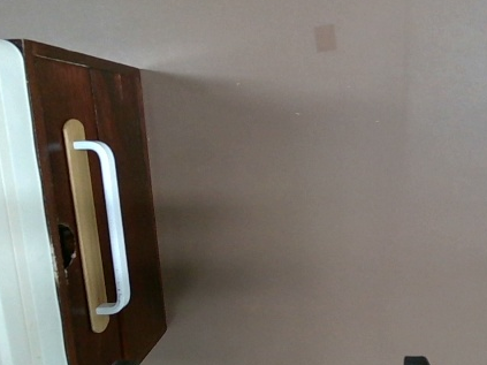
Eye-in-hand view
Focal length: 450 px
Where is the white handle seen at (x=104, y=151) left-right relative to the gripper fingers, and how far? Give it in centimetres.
Roughly 17.0cm left.
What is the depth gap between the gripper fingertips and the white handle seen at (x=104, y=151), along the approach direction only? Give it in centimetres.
Around 26.1cm forward.
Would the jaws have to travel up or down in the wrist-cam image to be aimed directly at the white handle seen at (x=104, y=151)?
Up, as the camera sees it.
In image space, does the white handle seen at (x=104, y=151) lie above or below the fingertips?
In the photo, the white handle seen at (x=104, y=151) is above the fingertips.
